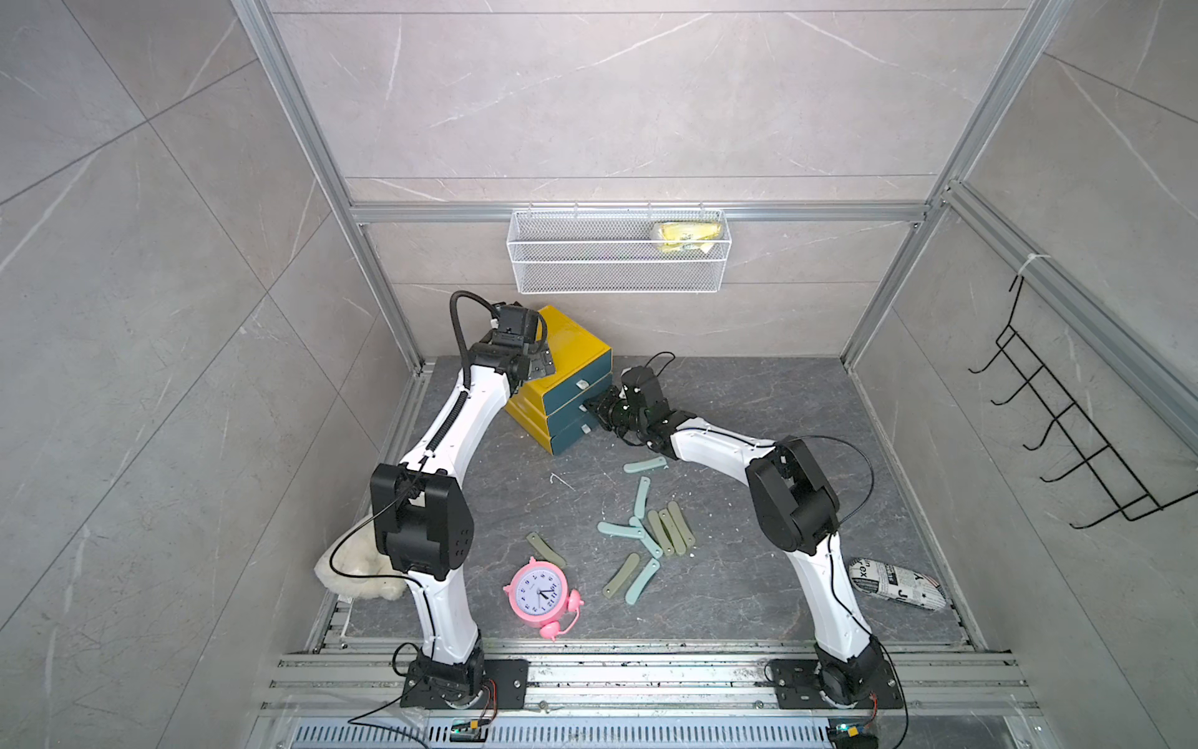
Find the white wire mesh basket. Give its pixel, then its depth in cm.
(651, 251), 91.2 cm
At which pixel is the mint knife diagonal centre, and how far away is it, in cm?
(651, 547), 89.8 cm
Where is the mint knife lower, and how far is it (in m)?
(634, 593), 0.844 m
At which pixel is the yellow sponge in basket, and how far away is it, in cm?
(675, 236), 86.5 cm
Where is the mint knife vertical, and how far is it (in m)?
(641, 500), 0.962 m
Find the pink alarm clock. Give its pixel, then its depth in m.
(540, 592), 0.822 m
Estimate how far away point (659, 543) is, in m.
0.900
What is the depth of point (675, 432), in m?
0.739
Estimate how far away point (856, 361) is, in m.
1.246
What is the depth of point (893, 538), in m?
0.916
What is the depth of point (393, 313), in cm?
111.7
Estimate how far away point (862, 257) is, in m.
1.038
